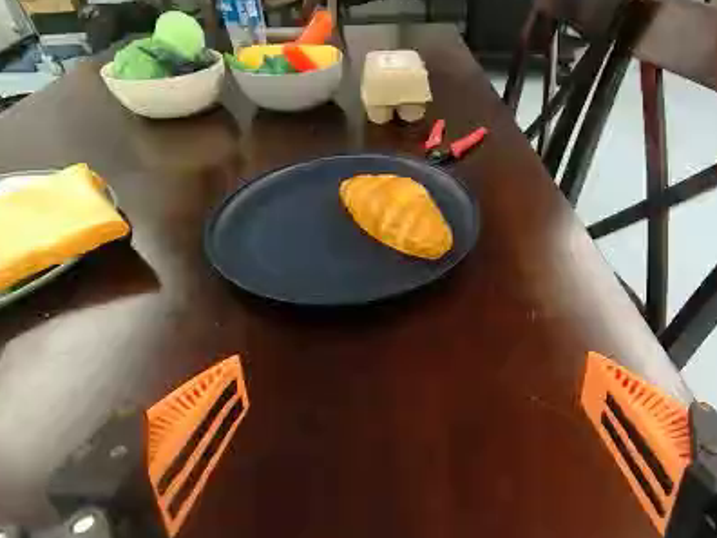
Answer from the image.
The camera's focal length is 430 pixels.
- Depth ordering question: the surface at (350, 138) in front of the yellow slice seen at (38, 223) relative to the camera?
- No.
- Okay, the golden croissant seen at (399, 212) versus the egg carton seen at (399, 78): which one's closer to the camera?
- The golden croissant.
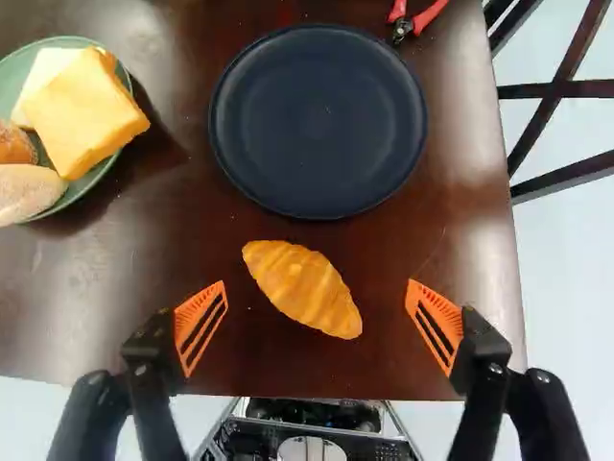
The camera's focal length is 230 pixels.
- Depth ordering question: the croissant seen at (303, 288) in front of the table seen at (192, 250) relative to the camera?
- Yes.
